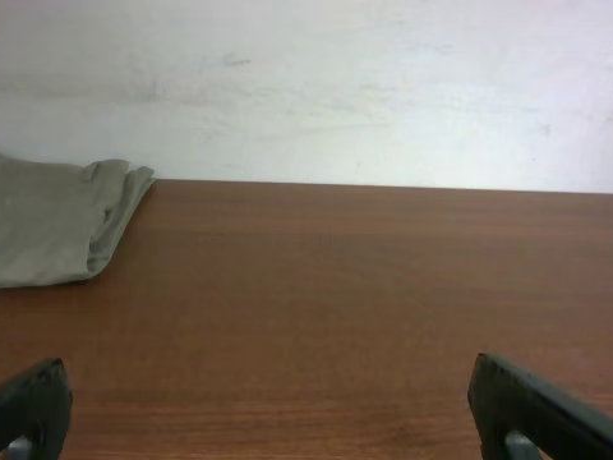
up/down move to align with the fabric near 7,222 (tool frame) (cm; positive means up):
-11.4
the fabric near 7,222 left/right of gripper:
left
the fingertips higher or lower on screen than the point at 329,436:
higher
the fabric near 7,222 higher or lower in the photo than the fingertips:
higher
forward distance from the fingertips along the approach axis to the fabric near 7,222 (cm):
32.7
